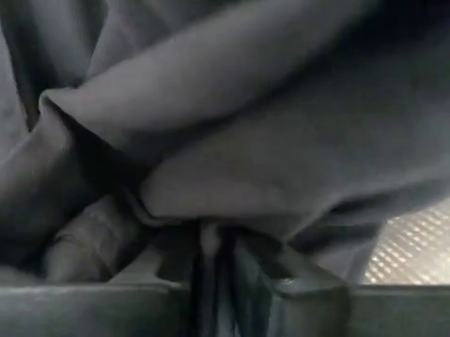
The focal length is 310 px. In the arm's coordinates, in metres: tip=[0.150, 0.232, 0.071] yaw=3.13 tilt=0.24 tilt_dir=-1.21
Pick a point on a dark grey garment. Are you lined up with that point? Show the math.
Dark grey garment: at (209, 121)
Where the gripper would land: (211, 224)
Error right in the image ≈ -0.001 m
Error up in the image ≈ 0.036 m
Image right, in the arm's axes = (cos(yaw), sin(yaw)) = (cos(3.13), sin(3.13)) = (-1.000, 0.012)
Image up, in the arm's axes = (-sin(yaw), cos(yaw)) = (-0.012, -1.000)
Move = error right × image right + error up × image up = -0.001 × (-1.000, 0.012) + 0.036 × (-0.012, -1.000) = (0.001, -0.036) m
Goal = tip + move = (0.150, 0.232) + (0.001, -0.036) = (0.151, 0.196) m
Distance to move = √(0.001² + (-0.036)²) = 0.036 m
Lined up (within 0.02 m)? 0.036 ≥ 0.02, so no
